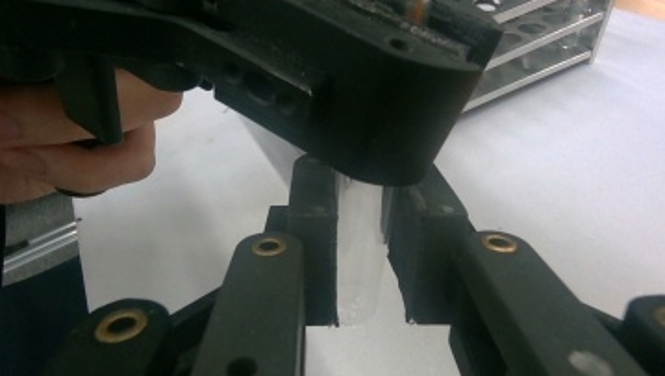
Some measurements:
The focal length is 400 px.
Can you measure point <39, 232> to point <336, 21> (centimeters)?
Approximately 140.4 centimeters.
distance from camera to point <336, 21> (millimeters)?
Approximately 61 millimeters.
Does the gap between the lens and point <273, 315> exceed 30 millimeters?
Yes.
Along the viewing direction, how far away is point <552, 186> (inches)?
Approximately 9.3 inches.
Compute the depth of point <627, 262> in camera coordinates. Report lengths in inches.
Approximately 7.8 inches.
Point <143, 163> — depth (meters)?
Approximately 0.150 meters.
